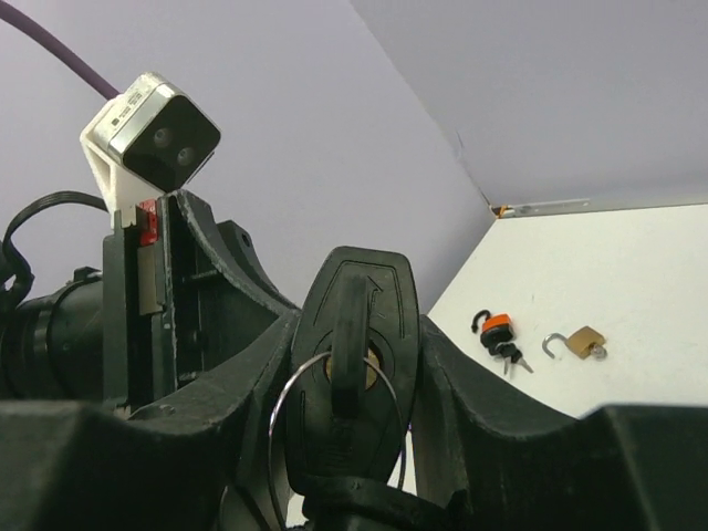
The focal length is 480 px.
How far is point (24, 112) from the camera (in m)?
0.57
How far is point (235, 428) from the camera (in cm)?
6.9
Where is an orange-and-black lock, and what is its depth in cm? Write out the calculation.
Position in the image: (496, 326)
Edge pixels: (480, 341), (507, 314)
Size in the image = sqrt((507 - 480)^2 + (341 - 314)^2) = 38 px
Real size: about 5.6 cm
Distance from the camera = focal length * real size / size in the image = 480 * 5.6 / 38 = 70.7 cm
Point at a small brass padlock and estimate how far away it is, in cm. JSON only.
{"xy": [583, 343], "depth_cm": 57.4}
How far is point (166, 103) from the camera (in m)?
0.21
